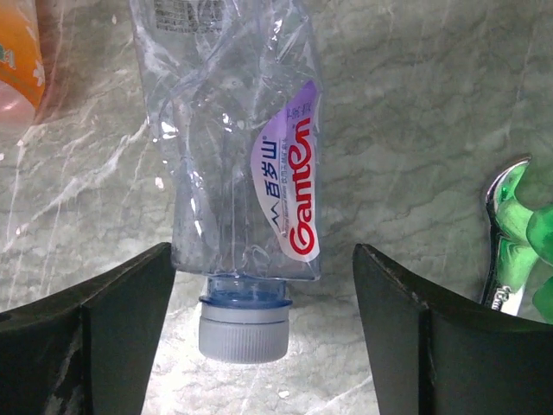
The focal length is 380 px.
What would you say the width of the white cap is in cm?
About 1.8 cm
Give an estimate of the overall length of the white cap. (Unit: cm)
About 3.0 cm
depth of the white cap
(Unit: cm)
About 12.0 cm
